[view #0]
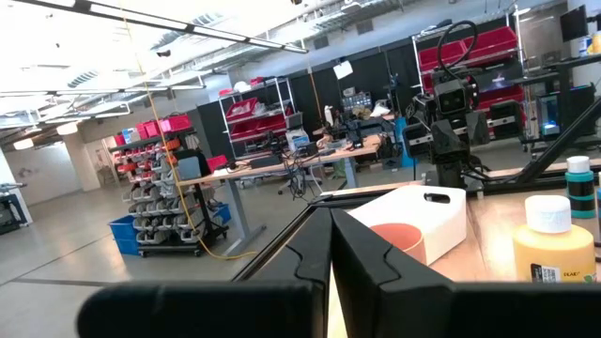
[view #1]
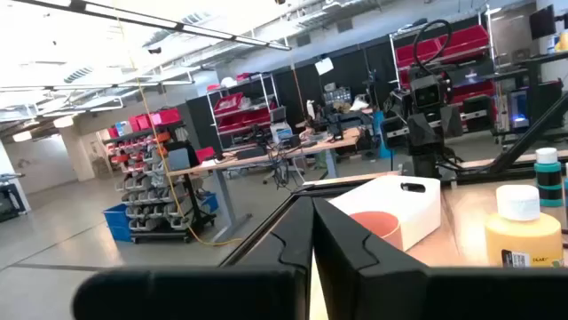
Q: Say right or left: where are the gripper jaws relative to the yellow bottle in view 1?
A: left
